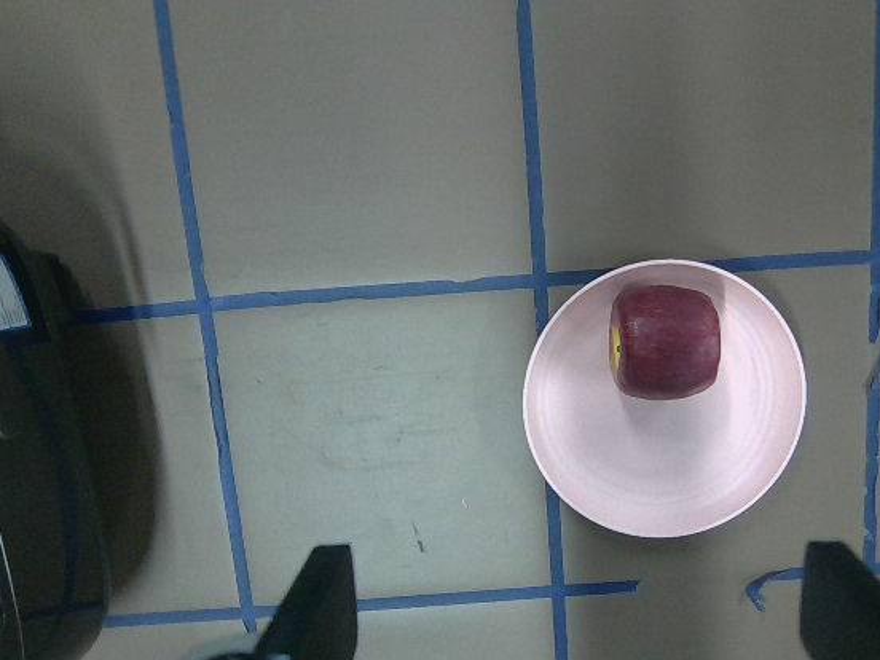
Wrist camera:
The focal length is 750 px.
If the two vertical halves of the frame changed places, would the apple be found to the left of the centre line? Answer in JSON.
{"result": "yes"}

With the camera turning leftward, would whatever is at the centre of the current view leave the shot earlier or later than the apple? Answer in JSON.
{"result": "later"}

